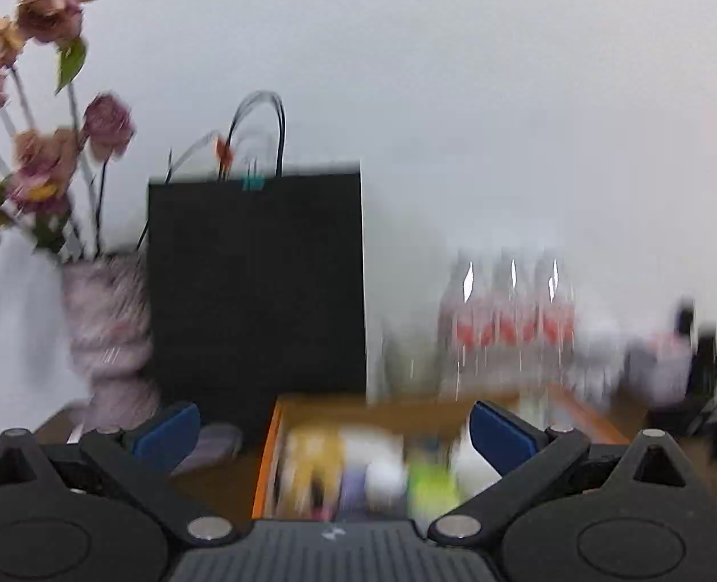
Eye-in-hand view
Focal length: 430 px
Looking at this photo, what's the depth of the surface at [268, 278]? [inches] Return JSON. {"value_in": 18.0}
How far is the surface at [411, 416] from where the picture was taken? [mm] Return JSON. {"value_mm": 468}
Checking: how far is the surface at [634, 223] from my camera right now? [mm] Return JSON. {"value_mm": 564}
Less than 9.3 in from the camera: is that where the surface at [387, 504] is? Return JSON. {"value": false}
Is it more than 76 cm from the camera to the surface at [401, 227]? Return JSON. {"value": false}
